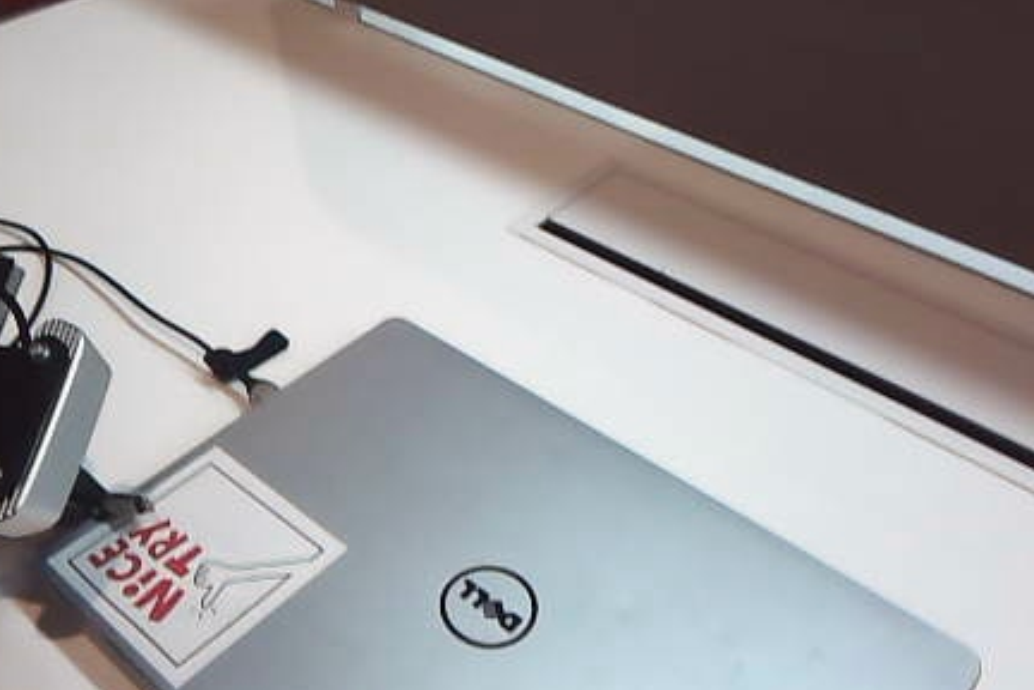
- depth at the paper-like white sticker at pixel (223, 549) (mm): 469
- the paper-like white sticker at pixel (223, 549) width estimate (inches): 3.5
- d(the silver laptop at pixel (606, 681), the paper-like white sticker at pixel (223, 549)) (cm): 17.0
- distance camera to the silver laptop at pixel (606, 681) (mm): 423
